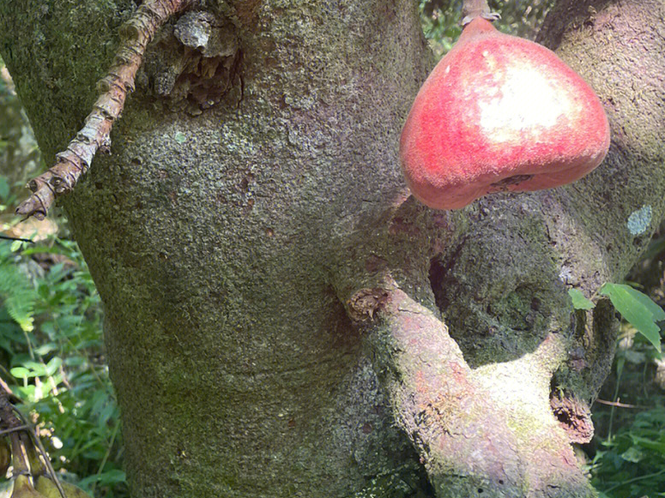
[INFO] measured depth of the red fig fruit at x=500, y=118: 389mm
[INFO] the spot at pixel x=384, y=253 depth estimate: 483mm
[INFO] depth reading for the spot at pixel x=404, y=482: 477mm
[INFO] camera range to the spot at pixel x=319, y=135: 476mm
[INFO] distance from camera to the spot at pixel x=520, y=332: 518mm
